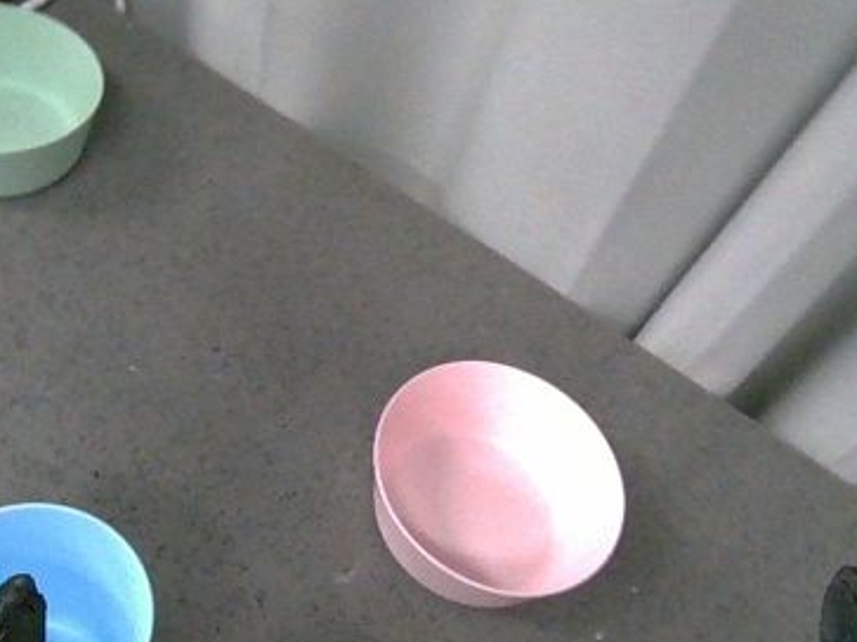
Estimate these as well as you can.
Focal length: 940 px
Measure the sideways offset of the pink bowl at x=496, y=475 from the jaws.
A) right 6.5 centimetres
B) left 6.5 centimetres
A
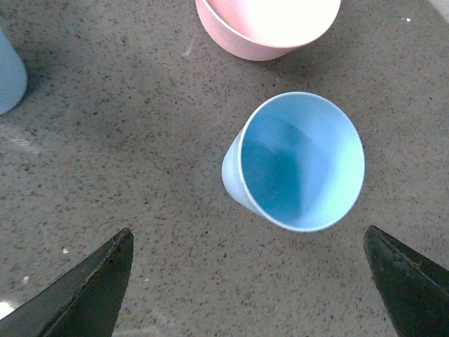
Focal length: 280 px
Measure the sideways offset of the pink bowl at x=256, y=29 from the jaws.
right 1.9 centimetres
